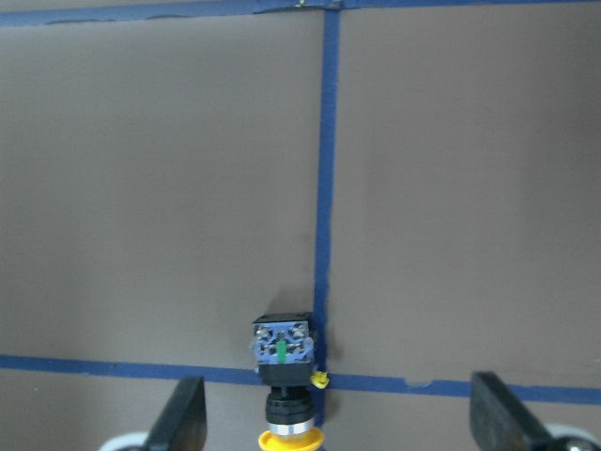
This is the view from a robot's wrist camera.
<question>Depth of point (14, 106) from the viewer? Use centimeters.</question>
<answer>Its depth is about 29.6 cm.</answer>
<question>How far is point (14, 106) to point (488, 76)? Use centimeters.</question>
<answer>About 30.9 cm.</answer>
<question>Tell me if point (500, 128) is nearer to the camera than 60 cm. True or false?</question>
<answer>true</answer>
